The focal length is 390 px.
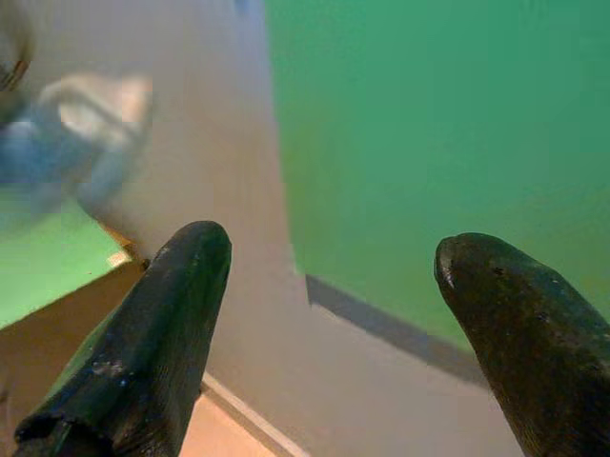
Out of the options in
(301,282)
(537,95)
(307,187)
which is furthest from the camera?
(301,282)

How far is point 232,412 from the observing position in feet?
2.92

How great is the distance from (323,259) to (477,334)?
251 millimetres

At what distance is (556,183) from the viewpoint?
7.20 inches

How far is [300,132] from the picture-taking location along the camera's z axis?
27.2 centimetres

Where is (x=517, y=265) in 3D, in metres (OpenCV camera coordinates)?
(0.042, 0.008, 0.076)

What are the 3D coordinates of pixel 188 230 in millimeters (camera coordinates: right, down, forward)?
(-27, 2, 88)

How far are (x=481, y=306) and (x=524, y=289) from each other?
13mm

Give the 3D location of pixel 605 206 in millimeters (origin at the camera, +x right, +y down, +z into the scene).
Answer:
(136, -8, 175)

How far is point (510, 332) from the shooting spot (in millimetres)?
73

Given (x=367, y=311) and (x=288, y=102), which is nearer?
(x=288, y=102)

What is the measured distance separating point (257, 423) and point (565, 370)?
87.7cm

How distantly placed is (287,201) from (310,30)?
0.441 feet

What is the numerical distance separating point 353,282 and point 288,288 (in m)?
0.11

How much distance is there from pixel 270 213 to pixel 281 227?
0.054 ft

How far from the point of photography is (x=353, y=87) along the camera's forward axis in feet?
0.74

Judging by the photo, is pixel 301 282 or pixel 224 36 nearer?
pixel 224 36

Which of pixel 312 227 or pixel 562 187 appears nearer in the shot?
pixel 562 187

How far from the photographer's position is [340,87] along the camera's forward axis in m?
0.23

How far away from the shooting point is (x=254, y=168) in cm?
33.7

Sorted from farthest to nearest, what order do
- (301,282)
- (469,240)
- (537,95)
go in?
(301,282) → (537,95) → (469,240)

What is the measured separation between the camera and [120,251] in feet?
2.15

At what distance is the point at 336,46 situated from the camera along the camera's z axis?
0.22 metres
